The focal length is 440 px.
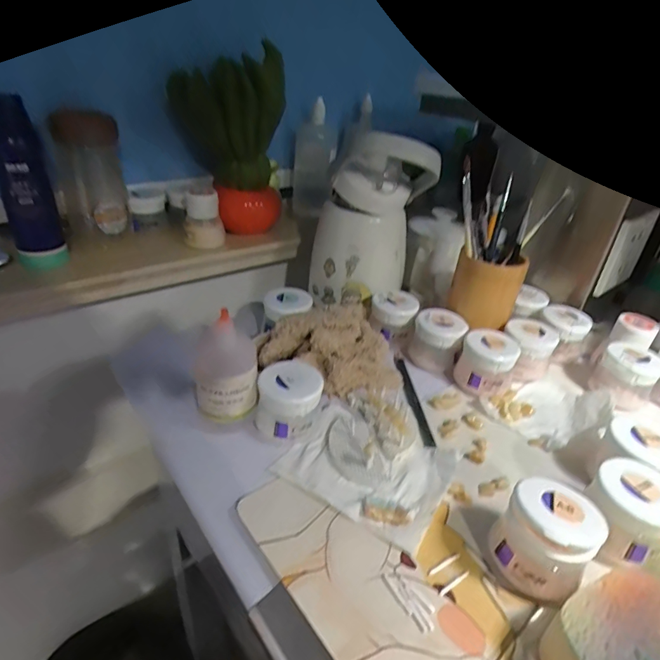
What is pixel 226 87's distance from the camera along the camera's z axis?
1.555 ft

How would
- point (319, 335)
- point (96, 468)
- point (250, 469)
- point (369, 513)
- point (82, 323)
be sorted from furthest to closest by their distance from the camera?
point (96, 468) > point (82, 323) > point (319, 335) > point (250, 469) > point (369, 513)

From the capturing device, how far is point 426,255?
1.792ft

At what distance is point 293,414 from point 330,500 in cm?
6.9

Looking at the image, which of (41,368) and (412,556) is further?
(41,368)

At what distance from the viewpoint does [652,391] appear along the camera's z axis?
0.433m

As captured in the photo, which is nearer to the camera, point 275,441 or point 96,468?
point 275,441

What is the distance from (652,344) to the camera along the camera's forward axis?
460 mm

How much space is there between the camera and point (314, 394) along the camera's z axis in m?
0.341

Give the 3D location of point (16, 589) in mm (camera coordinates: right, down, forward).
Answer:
(-448, 370, 631)

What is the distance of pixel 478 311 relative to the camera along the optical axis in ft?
1.497

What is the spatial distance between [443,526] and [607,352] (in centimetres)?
25.9

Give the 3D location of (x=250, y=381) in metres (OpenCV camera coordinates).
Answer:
(-0.062, 0.040, 0.343)

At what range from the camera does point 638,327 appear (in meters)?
0.456

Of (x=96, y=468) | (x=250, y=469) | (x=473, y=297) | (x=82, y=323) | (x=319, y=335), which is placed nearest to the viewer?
(x=250, y=469)

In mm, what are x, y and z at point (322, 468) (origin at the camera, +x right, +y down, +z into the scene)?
(-6, 106, 337)

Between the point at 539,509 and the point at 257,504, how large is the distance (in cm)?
18.0

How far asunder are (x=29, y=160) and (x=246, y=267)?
260 millimetres

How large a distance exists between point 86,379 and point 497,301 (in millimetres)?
499

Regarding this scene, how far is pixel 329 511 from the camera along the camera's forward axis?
12.01 inches

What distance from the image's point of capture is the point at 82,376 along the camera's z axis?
55.4 centimetres

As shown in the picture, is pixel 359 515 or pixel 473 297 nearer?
pixel 359 515

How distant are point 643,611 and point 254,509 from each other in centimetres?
22.8
